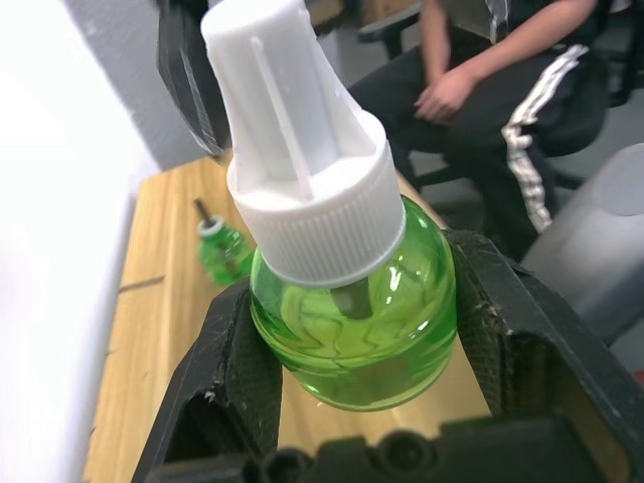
1. Next, the distance between point x=546, y=300 and the bottle seen at x=353, y=313. In m, please. Number only.
0.033
2. Report the depth value at point x=541, y=104. In m, please. Number only.
0.819
3. quick q: the person seen at x=503, y=91 under 1.4 m from the cam? (Y/N)
Y
4. Tell me how far into the scene the bottle seen at x=353, y=313 sits, measured from the camera. In m, please. Number only.
0.071
5. Camera distance of point x=395, y=328? In m, please. Number only.
0.073
6. Would you say point x=537, y=92 sits under 2 m away from the camera? (Y/N)
Y
7. What's nearer the camera in this picture, point x=546, y=300 or point x=609, y=307?
point x=546, y=300
